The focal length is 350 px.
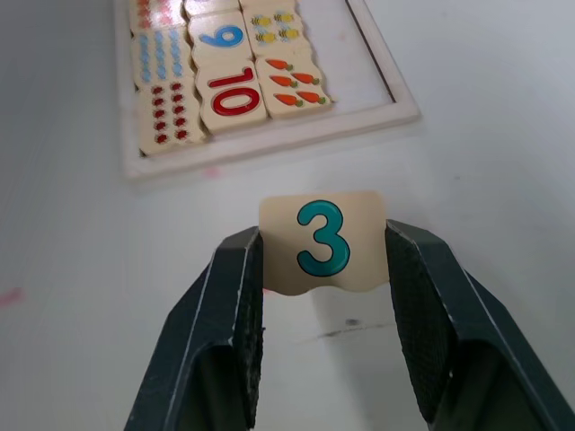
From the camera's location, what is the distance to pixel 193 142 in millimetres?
149

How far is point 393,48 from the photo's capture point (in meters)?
0.167

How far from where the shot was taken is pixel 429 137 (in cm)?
14.8

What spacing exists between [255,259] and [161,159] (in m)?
0.085

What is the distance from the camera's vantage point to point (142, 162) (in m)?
0.150

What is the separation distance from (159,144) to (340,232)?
94 mm

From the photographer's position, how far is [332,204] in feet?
0.331

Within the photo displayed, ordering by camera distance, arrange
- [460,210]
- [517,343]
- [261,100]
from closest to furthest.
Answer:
[517,343] < [460,210] < [261,100]

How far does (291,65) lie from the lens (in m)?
0.161

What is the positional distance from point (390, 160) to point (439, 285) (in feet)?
0.285

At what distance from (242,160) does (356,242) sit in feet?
0.231

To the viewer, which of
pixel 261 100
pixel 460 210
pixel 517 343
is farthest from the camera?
pixel 261 100

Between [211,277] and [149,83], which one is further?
[149,83]

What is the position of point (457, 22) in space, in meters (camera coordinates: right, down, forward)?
(0.085, -0.095, 0.172)

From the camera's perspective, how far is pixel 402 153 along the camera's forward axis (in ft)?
0.478

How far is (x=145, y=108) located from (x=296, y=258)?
0.355 feet

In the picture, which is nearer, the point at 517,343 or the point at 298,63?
the point at 517,343

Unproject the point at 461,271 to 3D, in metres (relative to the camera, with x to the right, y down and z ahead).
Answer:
(0.035, 0.012, 0.070)

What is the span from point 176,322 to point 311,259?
0.145 feet

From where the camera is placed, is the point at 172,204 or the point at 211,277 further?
the point at 172,204

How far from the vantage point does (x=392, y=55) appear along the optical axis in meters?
0.165

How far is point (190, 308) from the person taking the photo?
6.6cm

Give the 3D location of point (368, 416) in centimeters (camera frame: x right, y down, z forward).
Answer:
(2.5, 6.3, 10.8)
